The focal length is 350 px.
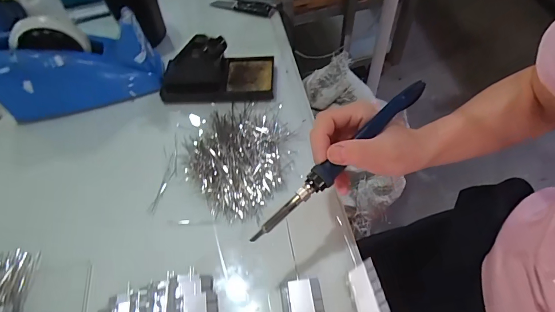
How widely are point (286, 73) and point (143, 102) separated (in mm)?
217

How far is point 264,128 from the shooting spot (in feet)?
1.531

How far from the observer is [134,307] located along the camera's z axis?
13.32 inches

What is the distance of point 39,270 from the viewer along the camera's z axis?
1.210 feet

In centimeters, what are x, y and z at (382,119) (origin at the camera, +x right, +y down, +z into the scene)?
(9.8, -3.4, 32.9)

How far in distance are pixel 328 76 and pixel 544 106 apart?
667 millimetres

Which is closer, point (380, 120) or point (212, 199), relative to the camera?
point (380, 120)

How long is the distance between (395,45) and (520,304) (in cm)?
142.0

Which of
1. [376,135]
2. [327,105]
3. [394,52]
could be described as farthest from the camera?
[394,52]

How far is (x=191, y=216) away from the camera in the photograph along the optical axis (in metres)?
0.402

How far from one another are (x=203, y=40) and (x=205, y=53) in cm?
2.0

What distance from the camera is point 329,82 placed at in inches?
40.43

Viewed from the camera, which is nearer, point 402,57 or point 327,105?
point 327,105

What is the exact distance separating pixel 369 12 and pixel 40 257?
1397 millimetres

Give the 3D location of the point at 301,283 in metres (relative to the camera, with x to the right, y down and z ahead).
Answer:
(0.024, 0.126, 0.347)

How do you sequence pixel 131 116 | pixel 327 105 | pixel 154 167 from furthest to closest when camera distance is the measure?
1. pixel 327 105
2. pixel 131 116
3. pixel 154 167

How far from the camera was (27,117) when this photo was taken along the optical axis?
485 millimetres

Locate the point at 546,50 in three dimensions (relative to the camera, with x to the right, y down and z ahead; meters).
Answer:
(0.251, -0.099, 0.330)

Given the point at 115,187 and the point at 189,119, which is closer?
the point at 115,187

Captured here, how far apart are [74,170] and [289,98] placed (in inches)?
11.38

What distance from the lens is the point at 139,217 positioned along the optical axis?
0.400 m

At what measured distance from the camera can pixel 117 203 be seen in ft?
1.330

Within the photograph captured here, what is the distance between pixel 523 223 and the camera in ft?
1.318
